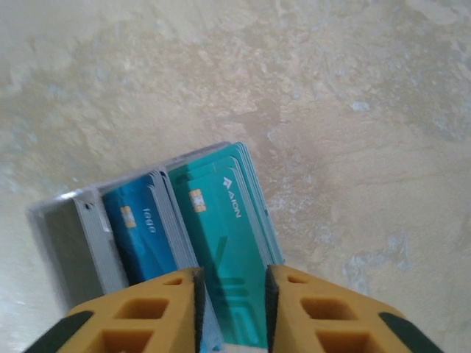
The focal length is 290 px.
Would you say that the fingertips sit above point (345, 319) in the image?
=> Yes.
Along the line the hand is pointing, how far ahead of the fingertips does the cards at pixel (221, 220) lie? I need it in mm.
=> Around 41 millimetres forward.
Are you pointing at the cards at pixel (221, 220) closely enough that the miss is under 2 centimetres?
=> Yes
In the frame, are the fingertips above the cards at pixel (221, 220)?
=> No.
